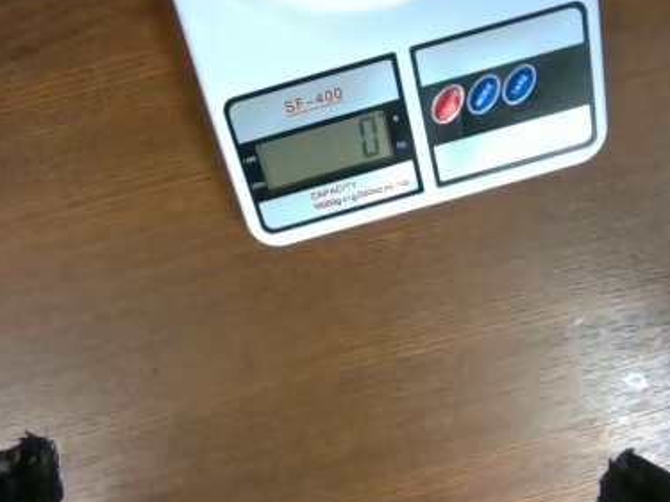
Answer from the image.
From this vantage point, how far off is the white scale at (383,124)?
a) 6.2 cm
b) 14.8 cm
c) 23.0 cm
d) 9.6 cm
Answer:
c) 23.0 cm
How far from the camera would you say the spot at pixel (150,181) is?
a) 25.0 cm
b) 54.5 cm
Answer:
a) 25.0 cm
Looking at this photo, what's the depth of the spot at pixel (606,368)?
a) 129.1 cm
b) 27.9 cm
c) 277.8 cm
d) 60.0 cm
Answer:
b) 27.9 cm
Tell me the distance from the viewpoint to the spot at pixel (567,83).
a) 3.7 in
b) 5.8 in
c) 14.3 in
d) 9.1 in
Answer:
d) 9.1 in
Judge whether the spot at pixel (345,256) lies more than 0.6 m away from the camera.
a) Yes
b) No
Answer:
b) No
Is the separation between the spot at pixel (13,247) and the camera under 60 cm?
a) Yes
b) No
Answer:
a) Yes
